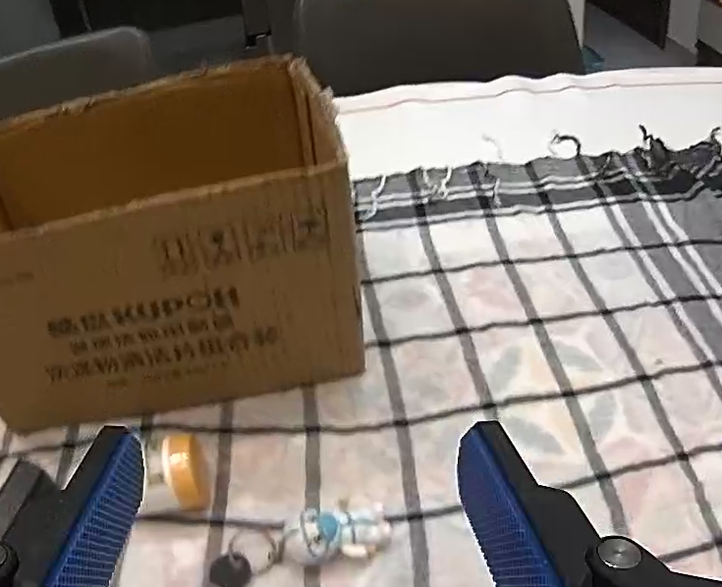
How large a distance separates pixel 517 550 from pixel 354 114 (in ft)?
1.93

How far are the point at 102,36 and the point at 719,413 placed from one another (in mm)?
703

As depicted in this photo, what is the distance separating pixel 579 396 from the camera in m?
0.34

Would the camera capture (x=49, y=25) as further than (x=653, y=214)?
Yes

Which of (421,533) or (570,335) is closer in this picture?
(421,533)

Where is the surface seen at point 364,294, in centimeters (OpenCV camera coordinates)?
(0.3, 0.1, 42.0)

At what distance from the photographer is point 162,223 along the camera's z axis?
0.842ft

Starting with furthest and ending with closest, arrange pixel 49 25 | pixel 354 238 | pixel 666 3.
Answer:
pixel 666 3
pixel 49 25
pixel 354 238

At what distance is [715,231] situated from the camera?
44.8 cm

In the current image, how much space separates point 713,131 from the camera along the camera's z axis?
0.57 meters

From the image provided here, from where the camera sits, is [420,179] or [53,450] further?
[420,179]

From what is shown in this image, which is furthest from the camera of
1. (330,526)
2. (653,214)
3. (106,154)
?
(653,214)

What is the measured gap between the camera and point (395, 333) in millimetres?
392

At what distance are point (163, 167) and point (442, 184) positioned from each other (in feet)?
0.78

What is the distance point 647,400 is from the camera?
1.104 feet

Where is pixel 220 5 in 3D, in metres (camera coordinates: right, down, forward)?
(-0.748, -1.595, 3.013)

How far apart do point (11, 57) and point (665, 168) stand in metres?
0.74

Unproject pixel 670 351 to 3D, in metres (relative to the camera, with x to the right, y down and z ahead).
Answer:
(0.205, 0.039, 0.362)

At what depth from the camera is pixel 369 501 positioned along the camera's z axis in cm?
30.5

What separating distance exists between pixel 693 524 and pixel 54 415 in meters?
0.37

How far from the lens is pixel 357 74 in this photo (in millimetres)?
699

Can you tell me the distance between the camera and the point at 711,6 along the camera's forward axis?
2129 mm

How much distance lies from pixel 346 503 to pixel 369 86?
1.799ft
